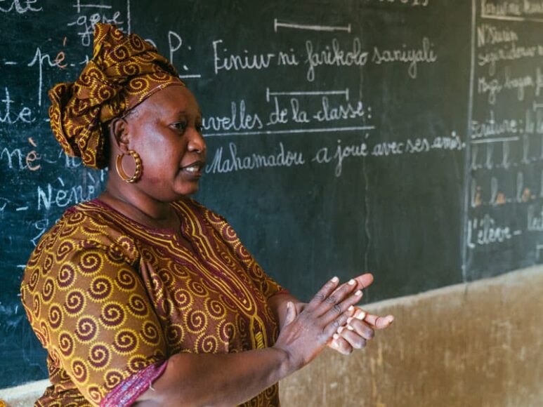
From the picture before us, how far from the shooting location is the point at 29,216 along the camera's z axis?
2496 mm

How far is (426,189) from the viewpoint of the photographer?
3824 millimetres

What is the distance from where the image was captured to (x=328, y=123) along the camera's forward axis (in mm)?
3377

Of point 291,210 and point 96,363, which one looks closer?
point 96,363

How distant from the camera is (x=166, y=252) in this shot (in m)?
1.64

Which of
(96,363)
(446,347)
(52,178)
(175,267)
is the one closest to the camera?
(96,363)

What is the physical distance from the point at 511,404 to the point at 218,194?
101 inches

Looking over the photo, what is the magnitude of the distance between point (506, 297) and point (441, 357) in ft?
2.11

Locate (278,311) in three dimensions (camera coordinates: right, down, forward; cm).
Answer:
(2, 29, 191)

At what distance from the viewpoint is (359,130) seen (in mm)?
3502

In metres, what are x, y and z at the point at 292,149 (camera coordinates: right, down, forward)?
(0.10, -0.25, 3.25)

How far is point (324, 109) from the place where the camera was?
336 cm

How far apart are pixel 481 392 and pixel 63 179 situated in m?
2.91

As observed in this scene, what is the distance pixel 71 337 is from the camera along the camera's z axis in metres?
1.37

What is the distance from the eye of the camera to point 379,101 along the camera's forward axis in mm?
3572

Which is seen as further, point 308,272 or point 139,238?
point 308,272

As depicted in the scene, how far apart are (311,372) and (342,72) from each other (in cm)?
148

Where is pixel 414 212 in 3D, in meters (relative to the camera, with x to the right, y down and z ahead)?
(0.77, 0.05, 3.79)

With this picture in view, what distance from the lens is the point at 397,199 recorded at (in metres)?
3.70

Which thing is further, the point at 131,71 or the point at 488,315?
the point at 488,315

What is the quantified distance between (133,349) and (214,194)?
66.1 inches

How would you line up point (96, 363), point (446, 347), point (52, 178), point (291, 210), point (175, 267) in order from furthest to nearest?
point (446, 347) → point (291, 210) → point (52, 178) → point (175, 267) → point (96, 363)

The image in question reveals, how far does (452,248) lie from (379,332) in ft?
2.27
